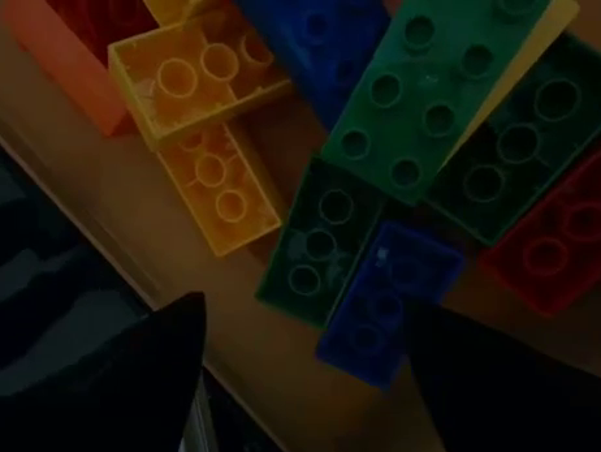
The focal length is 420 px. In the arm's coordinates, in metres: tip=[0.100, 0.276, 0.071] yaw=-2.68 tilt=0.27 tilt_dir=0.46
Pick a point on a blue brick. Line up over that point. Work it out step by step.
Blue brick: pixel (411, 266)
Spot straight below the gripper: (336, 235)
Offset right in the image ≈ 0.027 m
Offset up in the image ≈ -0.008 m
Image right, in the arm's axes = (cos(yaw), sin(yaw)) = (cos(-2.68), sin(-2.68)) = (-0.895, -0.445)
Image up, in the arm's axes = (-sin(yaw), cos(yaw)) = (0.445, -0.895)
Move = offset right · image right + offset up · image up = 0.027 · (-0.895, -0.445) + (-0.008) · (0.445, -0.895) = (-0.028, -0.005) m
Target = tip + move = (0.100, 0.276) + (-0.028, -0.005) = (0.072, 0.271) m
Distance to move = √((-0.028)² + (-0.005)²) = 0.028 m
Lined up before the move (within 0.02 m)? 0.028 ≥ 0.02, so no
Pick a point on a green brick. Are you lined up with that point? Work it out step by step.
Green brick: pixel (575, 89)
Spot straight below the gripper: (336, 235)
Offset right in the image ≈ 0.069 m
Offset up in the image ≈ 0.053 m
Image right, in the arm's axes = (cos(yaw), sin(yaw)) = (cos(-2.68), sin(-2.68)) = (-0.895, -0.445)
Image up, in the arm's axes = (-sin(yaw), cos(yaw)) = (0.445, -0.895)
Move = offset right · image right + offset up · image up = 0.069 · (-0.895, -0.445) + 0.053 · (0.445, -0.895) = (-0.038, -0.078) m
Target = tip + move = (0.100, 0.276) + (-0.038, -0.078) = (0.062, 0.198) m
Distance to move = √((-0.038)² + (-0.078)²) = 0.087 m
Lined up (within 0.02 m)? 0.087 ≥ 0.02, so no
